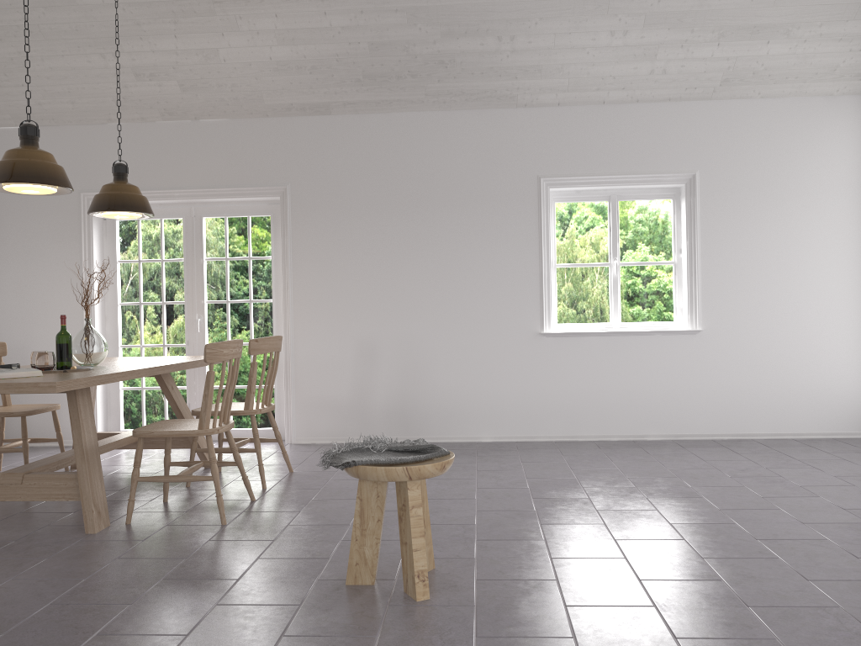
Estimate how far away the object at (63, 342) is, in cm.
410.7
